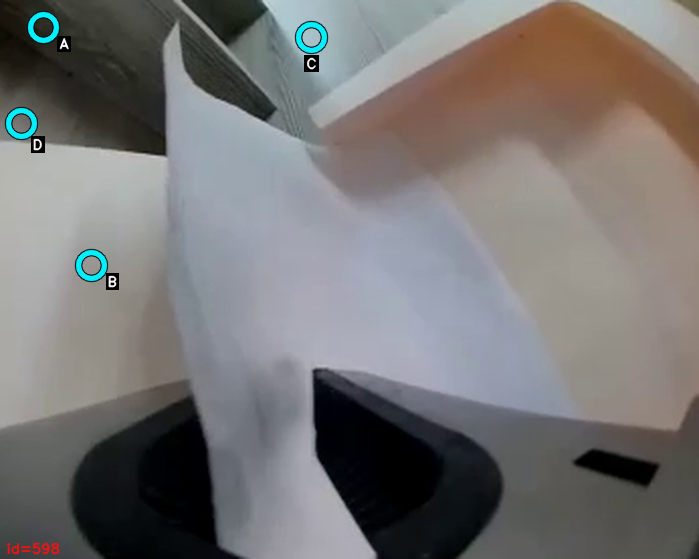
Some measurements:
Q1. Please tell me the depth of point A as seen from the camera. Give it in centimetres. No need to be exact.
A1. approximately 12 cm

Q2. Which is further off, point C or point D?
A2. point C

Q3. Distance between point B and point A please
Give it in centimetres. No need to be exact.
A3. approximately 24 cm

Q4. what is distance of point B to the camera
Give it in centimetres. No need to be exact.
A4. approximately 12 cm

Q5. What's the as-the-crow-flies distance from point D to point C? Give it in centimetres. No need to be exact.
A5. approximately 33 cm

